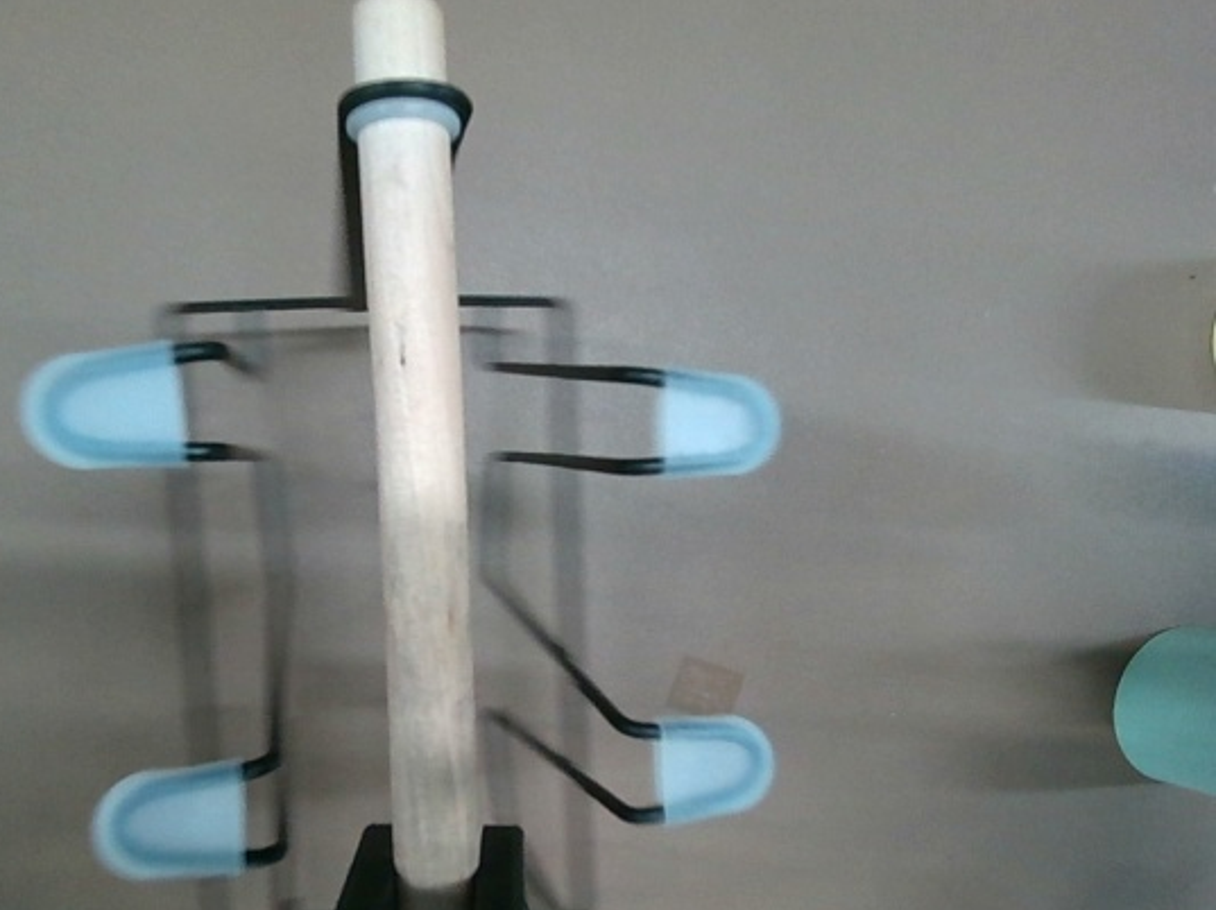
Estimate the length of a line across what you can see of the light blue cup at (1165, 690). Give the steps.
True span ≈ 6.7 cm
Edges: (1165, 632), (1165, 782)
Apparent span = 782 − 632 = 150 px
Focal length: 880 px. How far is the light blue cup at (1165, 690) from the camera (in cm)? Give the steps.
Depth = focal length × true span / apparent span = 880 × 6.7 / 150 = 39.3 cm
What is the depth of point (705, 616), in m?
0.37
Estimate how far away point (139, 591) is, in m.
0.33
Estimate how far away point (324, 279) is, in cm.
32.7
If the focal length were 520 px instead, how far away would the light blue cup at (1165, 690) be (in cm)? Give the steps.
Depth = focal length × true span / apparent span = 520 × 6.7 / 150 = 23.2 cm
